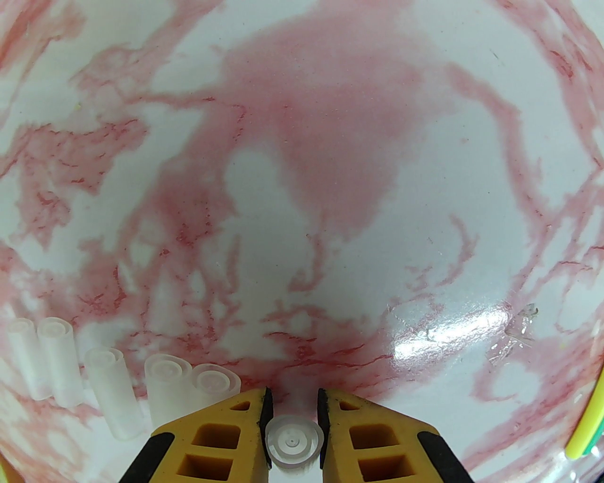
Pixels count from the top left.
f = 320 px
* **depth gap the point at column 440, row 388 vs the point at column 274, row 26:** 0.9 in.
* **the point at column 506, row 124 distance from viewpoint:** 2.7 in.
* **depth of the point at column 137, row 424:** 4.0 in.
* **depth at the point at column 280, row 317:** 3.4 in.
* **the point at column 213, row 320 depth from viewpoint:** 3.4 in.
